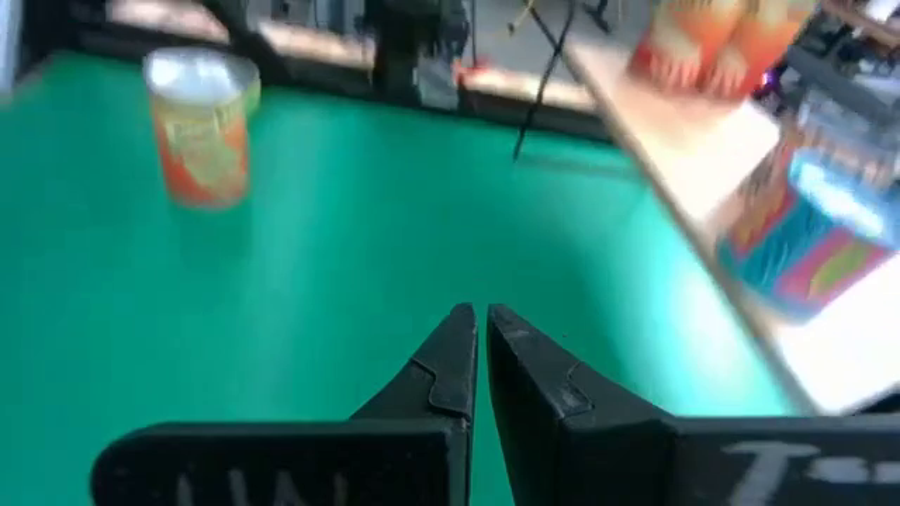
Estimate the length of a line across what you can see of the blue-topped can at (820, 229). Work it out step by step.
Actual size: about 7.4 cm
Opposite edges: (763, 296), (861, 182)
Size in pixels = sqrt((861 - 763)^2 + (296 - 182)^2) = 150 px
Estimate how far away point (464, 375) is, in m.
0.07
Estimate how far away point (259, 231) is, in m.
0.38
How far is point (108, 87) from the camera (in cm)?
46.4
